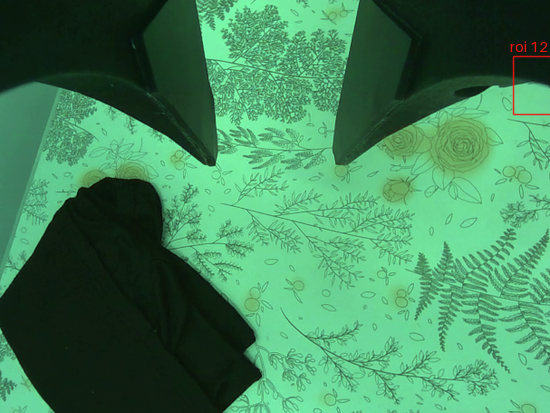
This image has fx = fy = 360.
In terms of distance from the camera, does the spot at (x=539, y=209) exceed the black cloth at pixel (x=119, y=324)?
Nope
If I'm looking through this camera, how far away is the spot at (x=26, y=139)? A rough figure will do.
The depth is 37 centimeters.
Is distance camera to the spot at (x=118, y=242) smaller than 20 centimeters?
Nope
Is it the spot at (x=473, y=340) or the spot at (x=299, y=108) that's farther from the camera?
That's the spot at (x=299, y=108).
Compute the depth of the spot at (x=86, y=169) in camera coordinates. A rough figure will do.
The spot at (x=86, y=169) sits about 34 centimeters away.
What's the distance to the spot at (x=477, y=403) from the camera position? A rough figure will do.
25 centimeters, roughly.
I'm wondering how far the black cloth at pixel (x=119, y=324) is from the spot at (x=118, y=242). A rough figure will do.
Somewhere around 7 centimeters.
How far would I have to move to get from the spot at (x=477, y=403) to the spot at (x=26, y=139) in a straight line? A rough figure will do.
Somewhere around 47 centimeters.
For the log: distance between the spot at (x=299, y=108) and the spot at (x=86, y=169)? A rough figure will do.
About 21 centimeters, straight-line.
